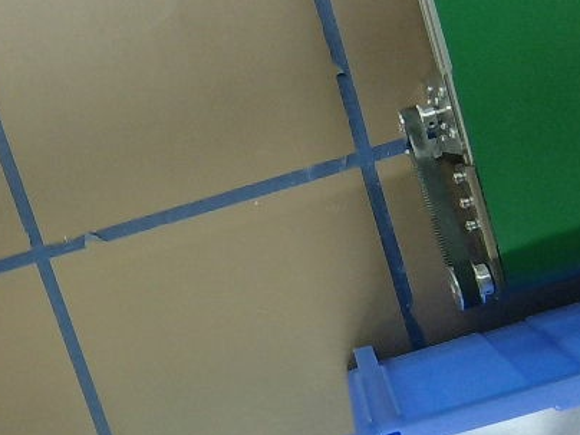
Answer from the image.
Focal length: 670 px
Pixel <193, 27> and pixel <494, 386>: which is further from the camera?
pixel <193, 27>
Give me the depth of pixel <134, 108>. In m, please. Round it.
0.45
Estimate depth: pixel <13, 234>. In m, please. Round it.
0.47
What's the spatial distance between pixel <351, 290> and pixel <395, 237>? In m, please. Round it.
0.05
Can you measure pixel <363, 247> to pixel <193, 27>? In m, please. Round it.
0.19
Where along the depth axis is pixel <363, 247>, counting from the camera? In m, please. Round it.
0.46
Give me the depth of pixel <395, 237>. In m, please. Round it.
0.46
Can you tell how far pixel <351, 290> is from the camera? In m, please. Round it.
0.47
